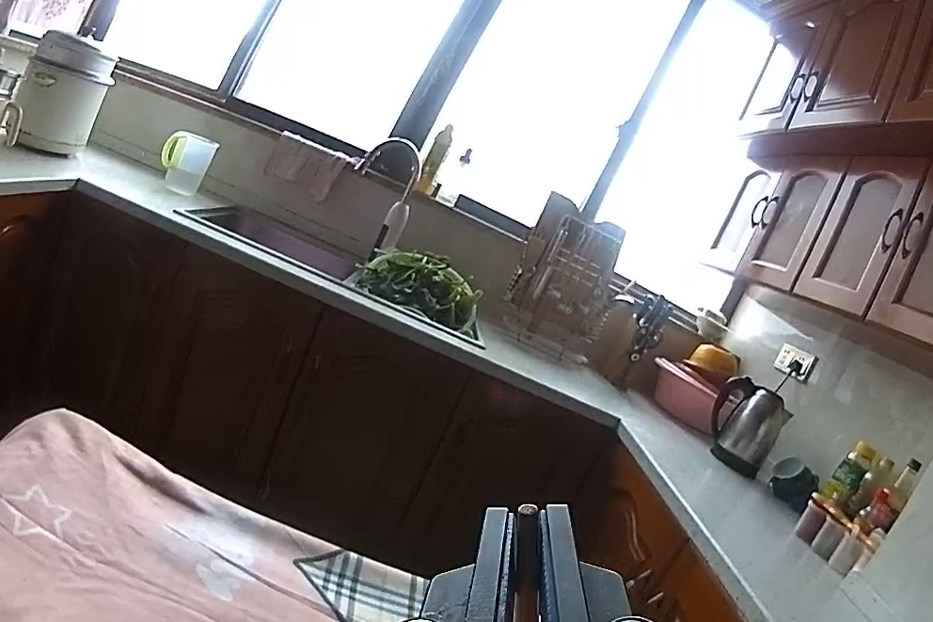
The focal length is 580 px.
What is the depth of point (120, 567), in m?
0.331
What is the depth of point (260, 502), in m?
1.294
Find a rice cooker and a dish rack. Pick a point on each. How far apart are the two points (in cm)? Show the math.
Rice cooker: pixel (69, 78), depth ≈ 95.1 cm
Dish rack: pixel (560, 291), depth ≈ 161.4 cm
Difference across the image ≈ 130.1 cm
Depth difference = 161.4 - 95.1 = 66.3 cm
Distance = sqrt(difference across the image^2 + depth difference^2) = sqrt(130.1^2 + 66.3^2) = 146.0 cm
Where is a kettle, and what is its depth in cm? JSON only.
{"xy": [743, 439], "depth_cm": 142.0}
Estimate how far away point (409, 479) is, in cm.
131.9
